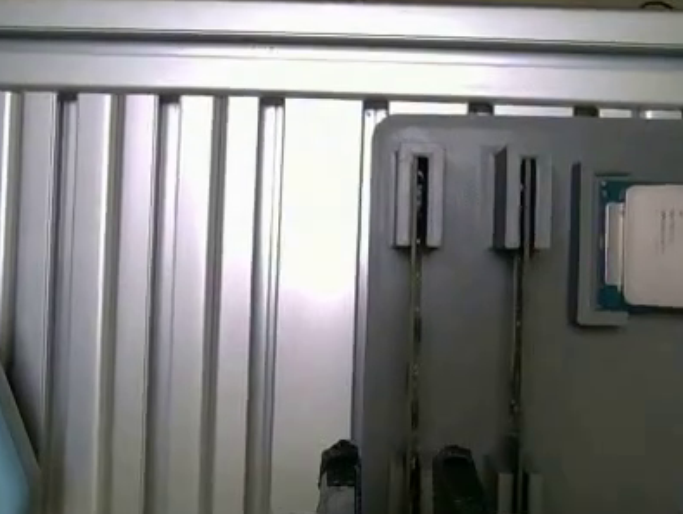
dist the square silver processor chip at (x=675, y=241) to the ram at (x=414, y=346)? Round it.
Just about 10 centimetres.

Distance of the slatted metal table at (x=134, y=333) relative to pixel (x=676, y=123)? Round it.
Looks like 22 centimetres.

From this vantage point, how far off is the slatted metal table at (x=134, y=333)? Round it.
The slatted metal table at (x=134, y=333) sits about 26 centimetres away.

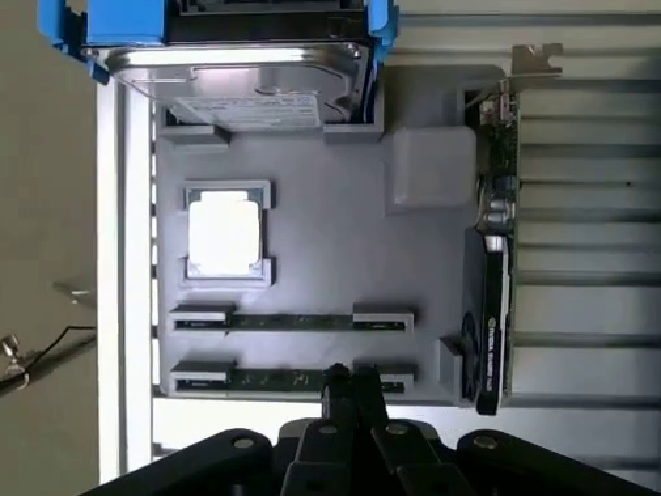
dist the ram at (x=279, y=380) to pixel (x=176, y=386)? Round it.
Just about 6 centimetres.

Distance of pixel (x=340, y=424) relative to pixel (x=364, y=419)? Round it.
Looks like 1 centimetre.

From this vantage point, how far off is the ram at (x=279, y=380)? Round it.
The ram at (x=279, y=380) sits about 31 centimetres away.

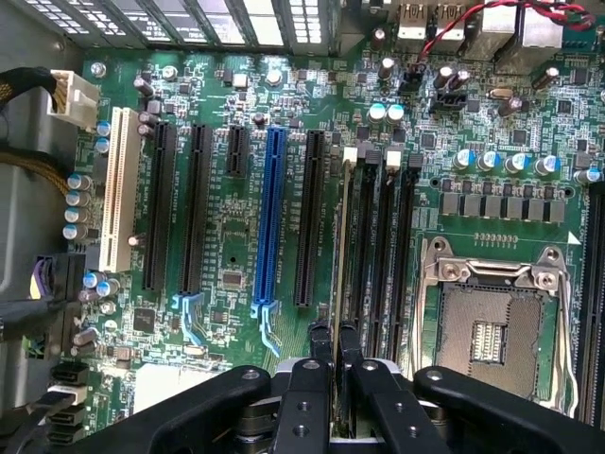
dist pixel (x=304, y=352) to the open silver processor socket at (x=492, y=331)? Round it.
Just about 10 centimetres.

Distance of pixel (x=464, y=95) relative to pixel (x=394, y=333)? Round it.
Looks like 12 centimetres.

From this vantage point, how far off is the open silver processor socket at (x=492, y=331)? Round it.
The open silver processor socket at (x=492, y=331) sits about 19 centimetres away.

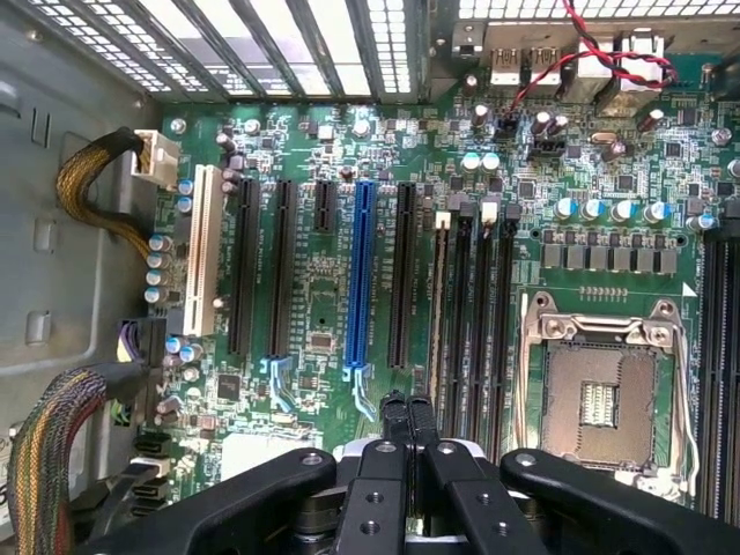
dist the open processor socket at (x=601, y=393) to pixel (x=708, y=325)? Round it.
Just about 6 centimetres.

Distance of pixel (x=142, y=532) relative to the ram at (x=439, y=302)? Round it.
Looks like 17 centimetres.

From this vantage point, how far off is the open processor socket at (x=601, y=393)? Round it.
The open processor socket at (x=601, y=393) sits about 21 centimetres away.

